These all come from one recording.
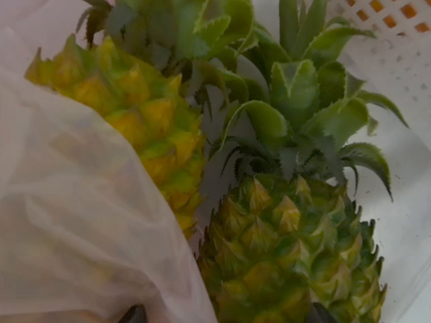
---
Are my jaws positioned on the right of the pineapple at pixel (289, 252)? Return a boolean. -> False
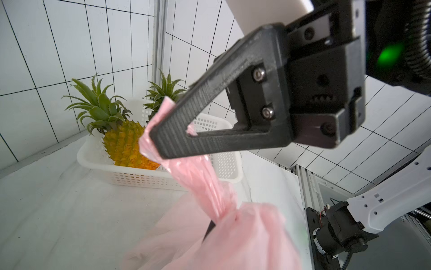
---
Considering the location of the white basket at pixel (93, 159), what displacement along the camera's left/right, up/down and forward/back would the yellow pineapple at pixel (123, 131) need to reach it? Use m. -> left by 0.042, down by 0.050, back by 0.026
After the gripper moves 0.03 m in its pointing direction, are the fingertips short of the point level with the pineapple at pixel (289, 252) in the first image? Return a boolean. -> False
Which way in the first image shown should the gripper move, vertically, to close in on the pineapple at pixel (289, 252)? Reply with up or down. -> up
